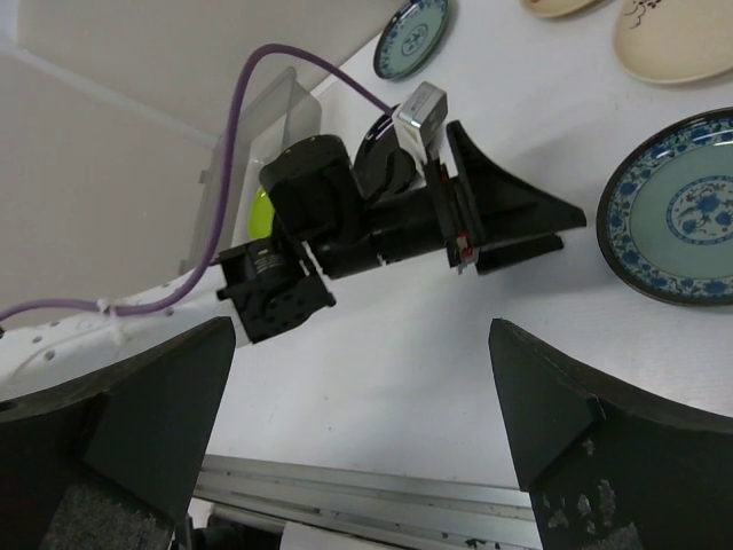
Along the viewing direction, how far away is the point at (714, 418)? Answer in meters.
The camera is 0.070 m from the point at (714, 418).

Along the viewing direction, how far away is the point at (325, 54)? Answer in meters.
The camera is 0.838 m from the point at (325, 54).

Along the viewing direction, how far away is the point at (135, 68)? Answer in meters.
The camera is 0.887 m from the point at (135, 68).

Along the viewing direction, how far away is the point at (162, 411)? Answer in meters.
The camera is 0.101 m from the point at (162, 411).

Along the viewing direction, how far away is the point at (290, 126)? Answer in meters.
The camera is 0.731 m from the point at (290, 126).

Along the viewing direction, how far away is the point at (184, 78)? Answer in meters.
The camera is 0.908 m from the point at (184, 78).

